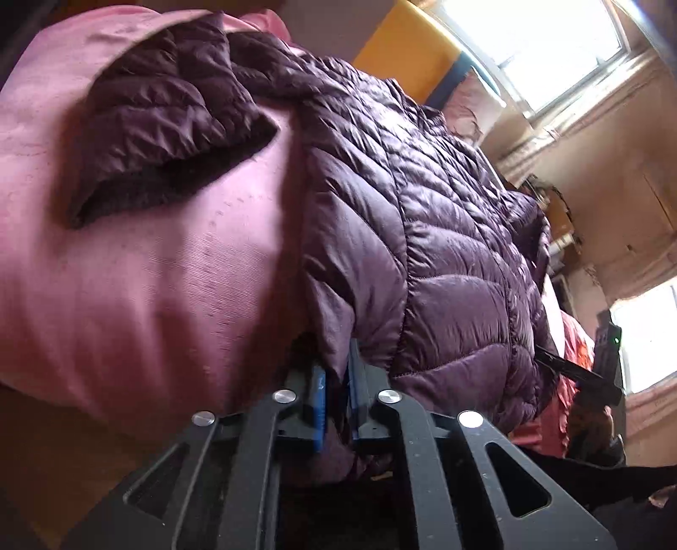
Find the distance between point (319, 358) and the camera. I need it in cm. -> 9.4 centimetres
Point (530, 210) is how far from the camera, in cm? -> 49.3 centimetres
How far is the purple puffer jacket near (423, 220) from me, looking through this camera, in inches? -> 7.0 inches
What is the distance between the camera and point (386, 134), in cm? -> 23.7 centimetres
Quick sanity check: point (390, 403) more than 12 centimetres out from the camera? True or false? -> false
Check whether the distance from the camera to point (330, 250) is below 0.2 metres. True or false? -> true
